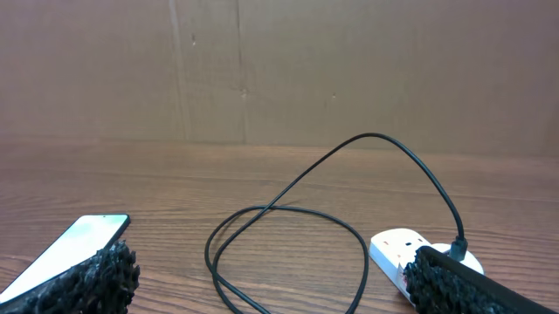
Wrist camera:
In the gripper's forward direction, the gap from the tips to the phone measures 9.0 inches.
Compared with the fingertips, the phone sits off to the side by 9.6 inches to the left.
